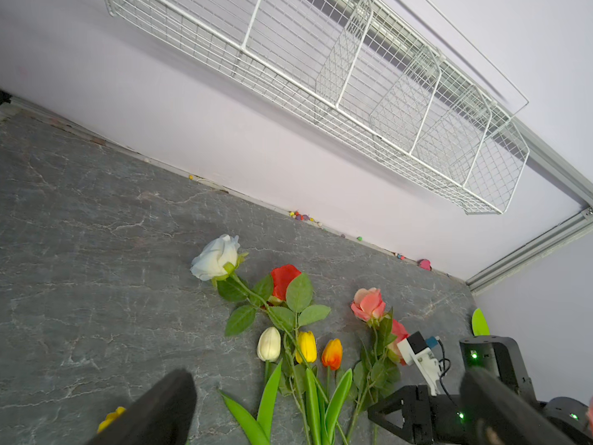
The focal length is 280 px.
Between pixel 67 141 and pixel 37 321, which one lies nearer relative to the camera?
pixel 37 321

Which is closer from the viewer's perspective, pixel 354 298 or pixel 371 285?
pixel 354 298

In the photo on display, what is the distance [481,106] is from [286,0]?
1.145 feet

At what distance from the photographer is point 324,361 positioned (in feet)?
1.486

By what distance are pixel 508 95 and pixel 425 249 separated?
0.427m

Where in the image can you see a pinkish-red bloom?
[396,333]

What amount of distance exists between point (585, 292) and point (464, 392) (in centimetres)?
84.5

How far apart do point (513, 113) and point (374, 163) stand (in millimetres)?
258

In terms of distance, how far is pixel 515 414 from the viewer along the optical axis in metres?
0.063

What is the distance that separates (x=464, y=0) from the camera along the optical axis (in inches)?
14.33

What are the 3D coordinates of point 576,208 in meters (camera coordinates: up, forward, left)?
(0.034, 0.653, -0.722)

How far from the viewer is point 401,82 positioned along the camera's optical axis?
17.76 inches

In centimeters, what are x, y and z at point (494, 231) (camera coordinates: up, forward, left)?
(-2.4, 71.7, -54.5)

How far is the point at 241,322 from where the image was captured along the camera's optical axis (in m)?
0.434

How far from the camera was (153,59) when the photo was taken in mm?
451

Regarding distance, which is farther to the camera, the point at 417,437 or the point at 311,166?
the point at 311,166

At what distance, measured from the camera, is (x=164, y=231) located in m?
0.473

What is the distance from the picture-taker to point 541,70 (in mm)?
421
